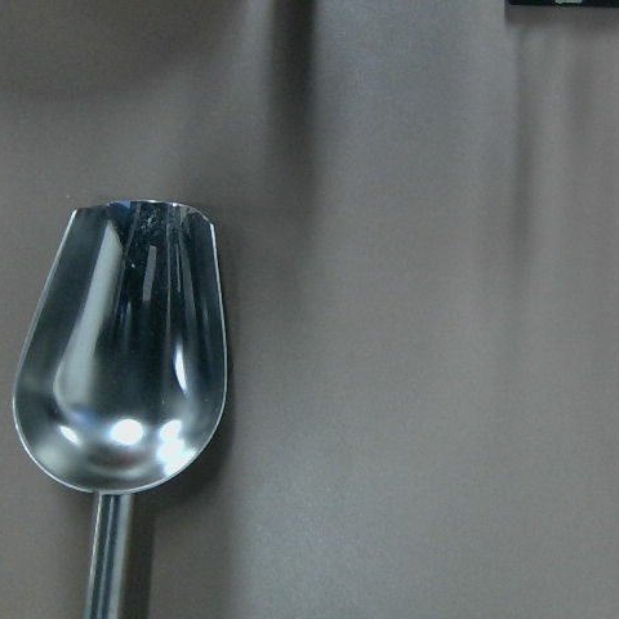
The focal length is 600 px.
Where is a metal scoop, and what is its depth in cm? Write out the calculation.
Position in the image: (121, 348)
Edges: (17, 370), (212, 439)
Size in pixels = √((212 - 17)² + (439 - 370)²) = 207 px
Physical size ≈ 9.3 cm
Distance = focal length · physical size / size in pixels = 600 · 9.3 / 207 = 27.0 cm
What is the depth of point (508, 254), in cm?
33.6
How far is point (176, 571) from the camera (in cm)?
31.9
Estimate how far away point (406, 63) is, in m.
0.329
